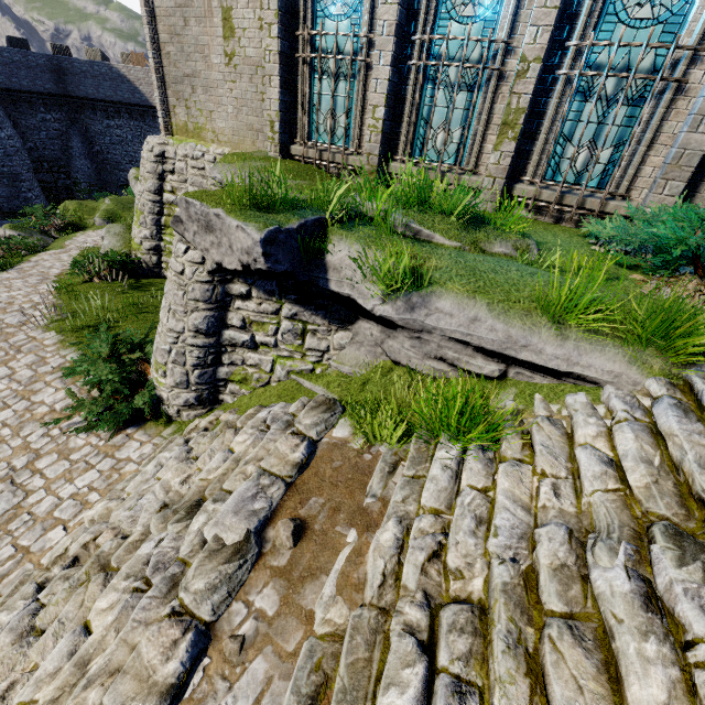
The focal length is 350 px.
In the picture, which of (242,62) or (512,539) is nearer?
(512,539)

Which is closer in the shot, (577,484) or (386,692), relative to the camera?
(386,692)

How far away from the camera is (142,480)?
556 centimetres

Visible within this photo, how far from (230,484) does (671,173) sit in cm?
887

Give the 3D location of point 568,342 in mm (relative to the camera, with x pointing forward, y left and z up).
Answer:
(4105, -2521, 122)

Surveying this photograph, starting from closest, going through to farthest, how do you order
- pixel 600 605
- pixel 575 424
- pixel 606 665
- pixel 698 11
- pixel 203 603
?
pixel 606 665 < pixel 600 605 < pixel 203 603 < pixel 575 424 < pixel 698 11

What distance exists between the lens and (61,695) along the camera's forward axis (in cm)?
286

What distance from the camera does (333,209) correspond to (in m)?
5.80

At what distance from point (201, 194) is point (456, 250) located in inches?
159

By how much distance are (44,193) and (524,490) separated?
43494 mm

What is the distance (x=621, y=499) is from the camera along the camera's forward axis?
9.82 feet

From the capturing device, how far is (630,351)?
3.97 m

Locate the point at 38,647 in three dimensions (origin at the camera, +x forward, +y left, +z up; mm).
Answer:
(3389, 3023, -2833)

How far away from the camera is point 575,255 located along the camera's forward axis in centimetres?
559

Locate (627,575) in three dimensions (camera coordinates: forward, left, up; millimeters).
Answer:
(2455, -1914, -1554)

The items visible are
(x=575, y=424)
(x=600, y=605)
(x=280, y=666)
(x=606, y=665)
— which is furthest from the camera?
(x=575, y=424)

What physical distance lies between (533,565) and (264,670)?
2306 millimetres

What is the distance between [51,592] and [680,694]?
227 inches

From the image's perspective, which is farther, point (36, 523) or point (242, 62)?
point (242, 62)

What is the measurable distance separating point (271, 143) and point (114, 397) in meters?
7.60

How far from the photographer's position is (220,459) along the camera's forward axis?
5.16 meters

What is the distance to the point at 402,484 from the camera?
4.03 m

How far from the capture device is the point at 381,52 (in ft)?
24.8
